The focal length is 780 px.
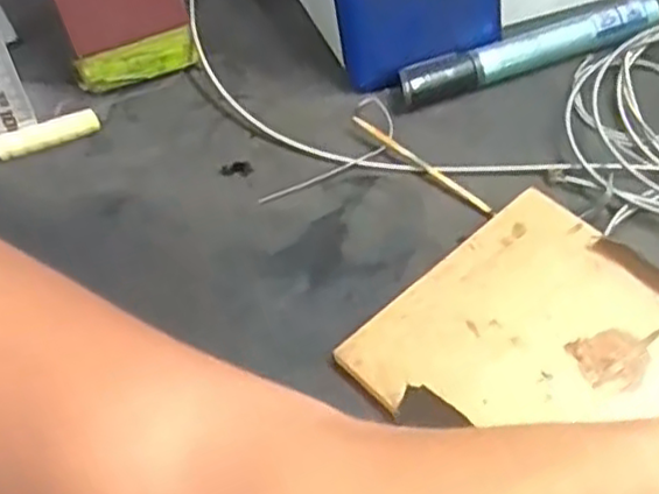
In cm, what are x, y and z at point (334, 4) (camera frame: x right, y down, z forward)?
(0.4, -11.2, 38.2)

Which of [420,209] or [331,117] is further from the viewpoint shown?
[331,117]

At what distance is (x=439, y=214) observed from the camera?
0.318 metres

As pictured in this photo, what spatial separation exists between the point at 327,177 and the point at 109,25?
0.140 metres

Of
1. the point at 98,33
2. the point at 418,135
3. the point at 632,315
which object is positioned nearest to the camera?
the point at 632,315

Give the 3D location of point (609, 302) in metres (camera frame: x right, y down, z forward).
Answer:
(0.100, 0.019, 0.266)

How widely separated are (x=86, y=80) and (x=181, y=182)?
7.0 centimetres

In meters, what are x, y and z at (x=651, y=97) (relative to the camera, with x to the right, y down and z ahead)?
(0.151, -0.071, 0.357)

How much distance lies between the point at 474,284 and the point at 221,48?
0.199 m

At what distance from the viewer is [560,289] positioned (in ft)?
0.889

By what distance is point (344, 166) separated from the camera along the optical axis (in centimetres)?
34.7

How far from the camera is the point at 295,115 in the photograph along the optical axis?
0.383 m

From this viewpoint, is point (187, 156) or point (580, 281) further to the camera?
point (187, 156)

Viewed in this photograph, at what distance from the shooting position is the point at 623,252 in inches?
11.00

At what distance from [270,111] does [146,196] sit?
0.072 m

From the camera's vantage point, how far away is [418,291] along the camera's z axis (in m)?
0.285

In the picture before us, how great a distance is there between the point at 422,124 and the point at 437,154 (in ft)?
0.061

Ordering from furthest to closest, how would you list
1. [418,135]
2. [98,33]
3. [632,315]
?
[98,33] > [418,135] > [632,315]

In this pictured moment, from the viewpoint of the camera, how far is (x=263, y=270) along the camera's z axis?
313mm

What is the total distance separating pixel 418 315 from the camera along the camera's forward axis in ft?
0.915

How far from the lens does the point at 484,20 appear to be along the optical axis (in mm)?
385

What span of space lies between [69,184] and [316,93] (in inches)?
4.64

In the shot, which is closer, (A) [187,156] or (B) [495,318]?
(B) [495,318]
